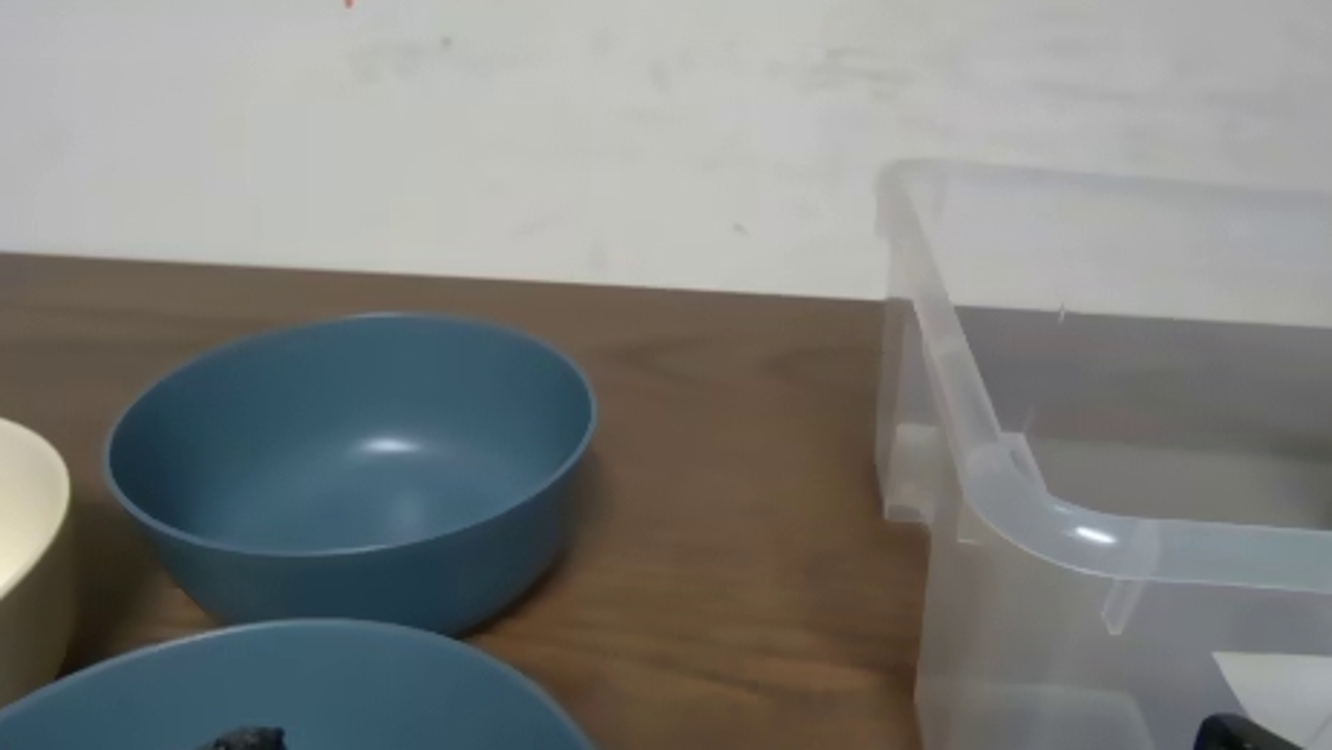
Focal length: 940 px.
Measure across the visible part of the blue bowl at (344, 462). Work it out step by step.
Actual size ≈ 15.4 cm
Edges: (107, 459), (571, 478)
Apparent size = √((571 - 107)² + (478 - 459)²) = 464 px
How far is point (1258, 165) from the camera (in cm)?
55.9
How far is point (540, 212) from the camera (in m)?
0.579
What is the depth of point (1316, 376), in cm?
44.9
